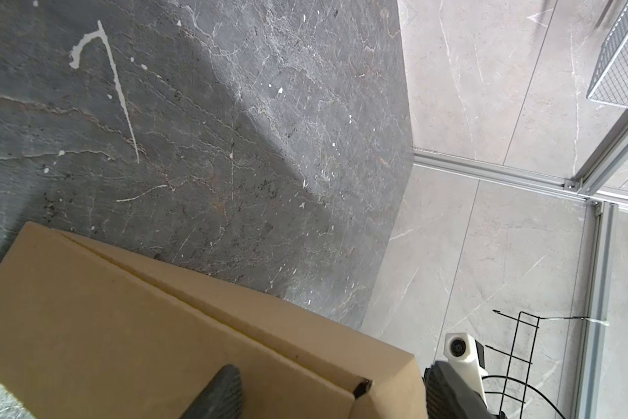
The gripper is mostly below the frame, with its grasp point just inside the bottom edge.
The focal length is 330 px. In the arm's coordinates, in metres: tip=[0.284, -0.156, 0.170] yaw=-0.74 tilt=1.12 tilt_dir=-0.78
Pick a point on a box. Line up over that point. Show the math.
Box: pixel (172, 351)
Where the gripper would land: (212, 329)
Gap right in the image ≈ -0.011 m
Gap up in the image ≈ -0.001 m
Image right, in the arm's axes = (cos(yaw), sin(yaw)) = (cos(-0.74), sin(-0.74)) = (0.738, -0.674)
Image up, in the arm's axes = (-sin(yaw), cos(yaw)) = (0.674, 0.738)
Move = gap right × image right + gap up × image up = -0.011 × (0.738, -0.674) + (-0.001) × (0.674, 0.738) = (-0.009, 0.007) m
Target = tip + move = (0.284, -0.156) + (-0.009, 0.007) = (0.275, -0.149) m
Distance to move = √((-0.009)² + 0.007²) = 0.011 m
Lined up before moving (within 0.02 m)? 0.011 < 0.02, so yes
